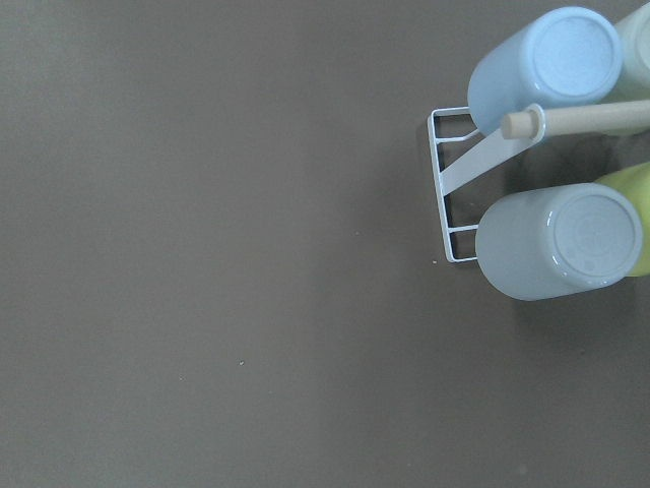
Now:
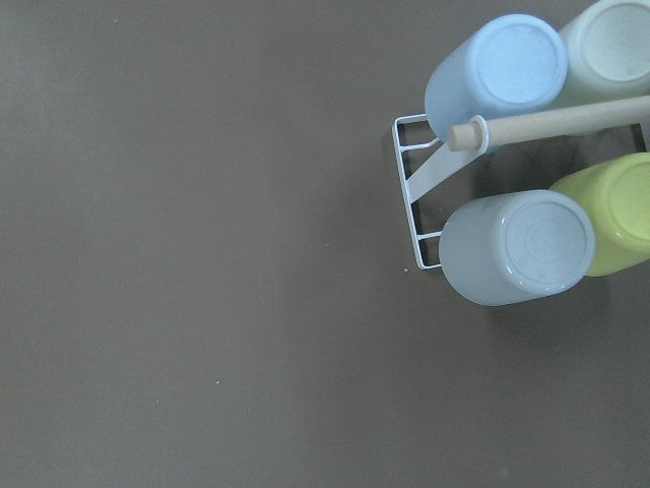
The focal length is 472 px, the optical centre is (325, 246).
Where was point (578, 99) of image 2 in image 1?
[626, 95]
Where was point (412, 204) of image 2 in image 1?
[445, 197]
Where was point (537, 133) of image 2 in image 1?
[592, 125]
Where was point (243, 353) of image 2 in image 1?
[268, 337]
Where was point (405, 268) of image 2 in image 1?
[434, 261]
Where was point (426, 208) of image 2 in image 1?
[457, 202]
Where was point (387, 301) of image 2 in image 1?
[414, 293]
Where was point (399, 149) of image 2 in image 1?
[434, 141]
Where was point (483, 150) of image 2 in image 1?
[538, 140]
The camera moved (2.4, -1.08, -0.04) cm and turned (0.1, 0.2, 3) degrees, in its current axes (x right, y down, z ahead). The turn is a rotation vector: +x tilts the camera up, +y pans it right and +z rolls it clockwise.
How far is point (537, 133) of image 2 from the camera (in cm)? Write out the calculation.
Match in image 1: (592, 125)
Lens distortion: small
With the camera's turn undone = (592, 125) rotated by (-0.1, -0.2, -3) degrees = (583, 112)
Disparity in x = 583 - 537 = 46 px
Pixels from centre = 583 - 325 = 258 px
Depth = (focal length * move right - pixels from centre * move ahead) / disparity = (472 * 2.4 - 258 * (-0.04)) / 46 = (1132.8 - (-10.32)) / 46 = 1143.12 / 46 = 24.9 cm
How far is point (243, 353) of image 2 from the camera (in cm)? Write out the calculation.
Match in image 1: (268, 337)
Lens distortion: small
With the camera's turn undone = (268, 337) rotated by (-0.1, -0.2, -3) degrees = (271, 341)
Disparity in x = 271 - 243 = 28 px
Pixels from centre = 271 - 325 = -54 px
Depth = (focal length * move right - pixels from centre * move ahead) / disparity = (472 * 2.4 - (-54) * (-0.04)) / 28 = (1132.8 - 2.16) / 28 = 1130.64 / 28 = 40.4 cm
